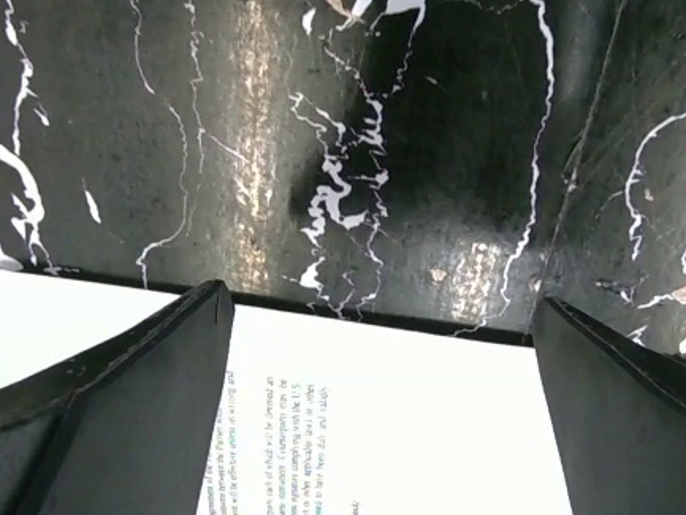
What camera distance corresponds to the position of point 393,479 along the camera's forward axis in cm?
21.0

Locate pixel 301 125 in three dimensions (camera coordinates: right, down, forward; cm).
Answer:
(-1.1, -3.4, 16.1)

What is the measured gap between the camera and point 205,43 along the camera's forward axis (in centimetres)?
15.7

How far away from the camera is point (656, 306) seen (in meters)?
0.17

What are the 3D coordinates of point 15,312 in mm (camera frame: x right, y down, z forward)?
(-106, 18, 208)

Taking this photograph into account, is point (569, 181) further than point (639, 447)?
Yes

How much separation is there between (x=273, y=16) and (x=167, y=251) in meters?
0.08

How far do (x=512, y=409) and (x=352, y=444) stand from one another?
0.05 metres

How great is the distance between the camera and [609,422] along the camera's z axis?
98mm

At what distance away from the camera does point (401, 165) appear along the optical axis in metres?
0.16

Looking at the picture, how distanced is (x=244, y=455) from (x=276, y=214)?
92mm

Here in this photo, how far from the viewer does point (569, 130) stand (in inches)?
5.85

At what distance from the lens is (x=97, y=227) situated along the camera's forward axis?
0.19 meters

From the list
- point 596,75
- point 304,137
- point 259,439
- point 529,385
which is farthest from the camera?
point 259,439

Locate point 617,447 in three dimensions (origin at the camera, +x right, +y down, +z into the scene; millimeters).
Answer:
(43, 30, 95)

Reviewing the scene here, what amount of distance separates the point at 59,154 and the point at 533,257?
0.14 metres

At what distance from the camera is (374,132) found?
6.24 inches

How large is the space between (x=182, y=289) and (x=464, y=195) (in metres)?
0.09

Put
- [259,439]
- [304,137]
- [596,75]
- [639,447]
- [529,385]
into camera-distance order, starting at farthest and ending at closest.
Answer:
[259,439], [529,385], [304,137], [596,75], [639,447]

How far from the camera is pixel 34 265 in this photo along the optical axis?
0.20 meters

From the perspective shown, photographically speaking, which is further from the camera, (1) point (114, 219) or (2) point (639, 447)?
(1) point (114, 219)

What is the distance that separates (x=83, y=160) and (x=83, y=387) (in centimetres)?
10.8

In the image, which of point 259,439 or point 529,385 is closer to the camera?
point 529,385
